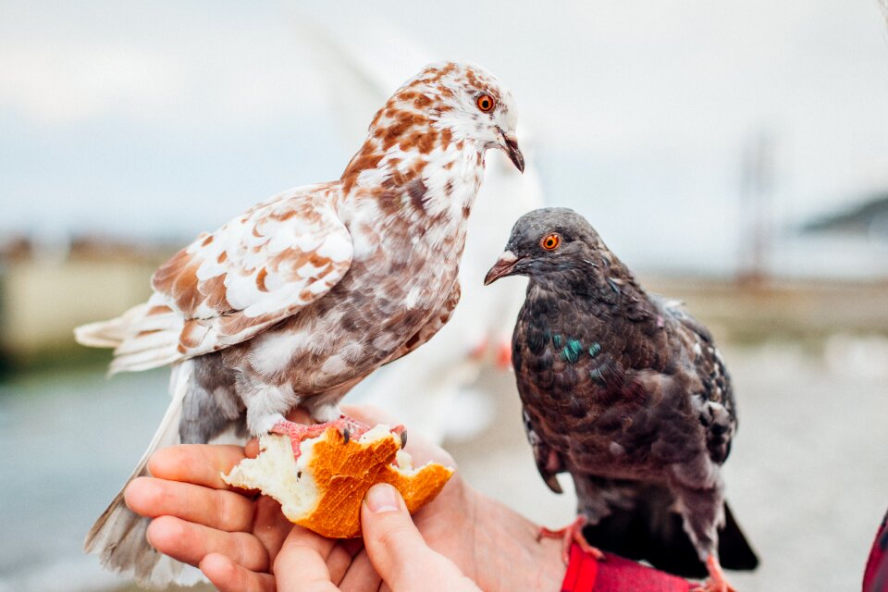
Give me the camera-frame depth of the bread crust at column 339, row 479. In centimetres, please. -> 38.6 centimetres
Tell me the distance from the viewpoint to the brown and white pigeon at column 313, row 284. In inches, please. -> 14.6 inches
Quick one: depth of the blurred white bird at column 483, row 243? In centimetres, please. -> 57.7 centimetres
